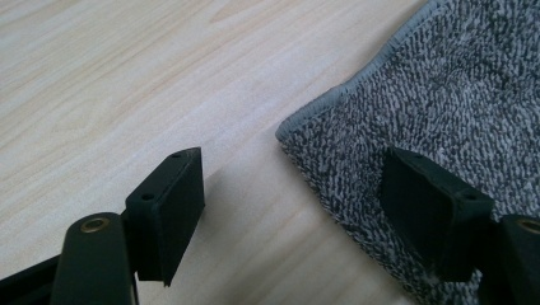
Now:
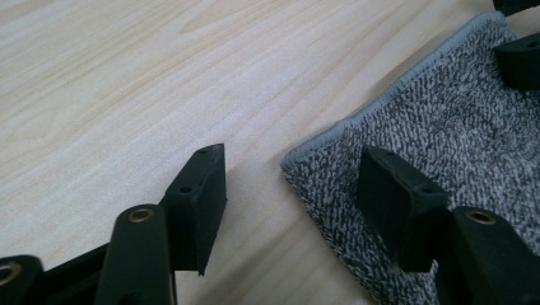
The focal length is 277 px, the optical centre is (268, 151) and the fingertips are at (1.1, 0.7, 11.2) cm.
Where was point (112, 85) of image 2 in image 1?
[145, 76]
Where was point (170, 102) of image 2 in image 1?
[200, 93]
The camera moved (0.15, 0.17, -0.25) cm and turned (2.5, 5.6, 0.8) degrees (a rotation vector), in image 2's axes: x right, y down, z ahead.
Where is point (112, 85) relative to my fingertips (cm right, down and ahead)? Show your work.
Same point in image 1: (145, 76)
Lens distortion: small
Without the rotation = (145, 76) rotated by (-2.5, -5.6, -0.8) degrees = (112, 87)
Parallax in y = 87 − 85 = 2 px, too small to triangulate
Depth by eye ≈ 12.3 cm
Right of the camera = (x − centre x) × depth ÷ focal length = (112 − 268) × 12.3 ÷ 277 = -6.9 cm
Down from the camera = (y − centre y) × depth ÷ focal length = (85 − 151) × 12.3 ÷ 277 = -2.9 cm
Offset = (right, down, depth) − fingertips = (-6.9, -2.9, 12.3) − (1.1, 0.7, 11.2) = (-8.0, -3.6, 1.1) cm
Is that point where the fingertips would close? no
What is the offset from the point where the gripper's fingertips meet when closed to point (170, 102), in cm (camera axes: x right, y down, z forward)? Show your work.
Same point in image 1: (200, 93)
Lens distortion: small
Without the rotation = (200, 93) rotated by (-2.5, -5.6, -0.8) degrees = (170, 105)
Parallax in y = 105 − 102 = 3 px, too small to triangulate
Depth by eye ≈ 12.2 cm
Right of the camera = (x − centre x) × depth ÷ focal length = (170 − 268) × 12.2 ÷ 277 = -4.3 cm
Down from the camera = (y − centre y) × depth ÷ focal length = (102 − 151) × 12.2 ÷ 277 = -2.2 cm
Offset = (right, down, depth) − fingertips = (-4.3, -2.2, 12.2) − (1.1, 0.7, 11.2) = (-5.4, -2.9, 1.0) cm
Is that point where the fingertips would close? no
